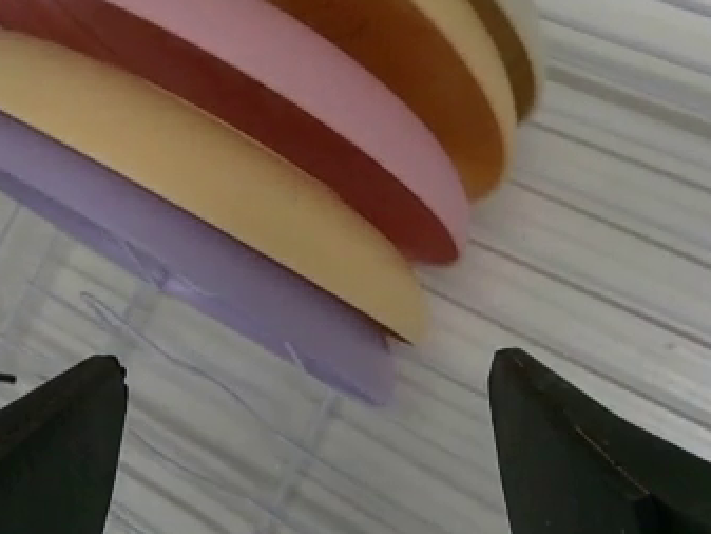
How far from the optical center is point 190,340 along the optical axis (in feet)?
1.340

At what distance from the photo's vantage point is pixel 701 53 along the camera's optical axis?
0.364 m

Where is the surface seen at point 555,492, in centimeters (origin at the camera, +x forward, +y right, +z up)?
(10.7, 2.6, -2.9)

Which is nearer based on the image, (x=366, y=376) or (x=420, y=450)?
(x=366, y=376)

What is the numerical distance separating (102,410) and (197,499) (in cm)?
27.3

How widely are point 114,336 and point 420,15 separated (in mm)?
259

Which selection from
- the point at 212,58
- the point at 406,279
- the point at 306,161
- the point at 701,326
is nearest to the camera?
the point at 212,58

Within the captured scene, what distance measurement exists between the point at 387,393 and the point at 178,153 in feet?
0.348

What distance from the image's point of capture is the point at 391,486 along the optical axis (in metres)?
0.366

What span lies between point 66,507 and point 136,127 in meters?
0.122

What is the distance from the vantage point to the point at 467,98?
0.843 feet

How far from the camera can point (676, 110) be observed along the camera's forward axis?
363 millimetres

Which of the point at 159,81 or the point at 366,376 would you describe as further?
the point at 366,376

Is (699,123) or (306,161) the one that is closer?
(306,161)

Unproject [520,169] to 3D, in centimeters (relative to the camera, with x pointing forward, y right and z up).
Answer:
(37.7, 7.4, 4.4)

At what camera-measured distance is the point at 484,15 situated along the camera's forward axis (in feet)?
0.847

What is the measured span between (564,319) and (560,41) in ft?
0.421

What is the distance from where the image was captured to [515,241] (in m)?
0.371

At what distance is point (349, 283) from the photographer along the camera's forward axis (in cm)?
23.0

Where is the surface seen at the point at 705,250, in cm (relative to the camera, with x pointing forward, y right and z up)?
(34.8, 14.5, 0.7)

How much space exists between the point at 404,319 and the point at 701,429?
0.157 meters

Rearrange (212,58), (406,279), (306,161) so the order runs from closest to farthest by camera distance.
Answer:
1. (212,58)
2. (306,161)
3. (406,279)

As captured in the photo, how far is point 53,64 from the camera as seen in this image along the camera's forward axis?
227mm
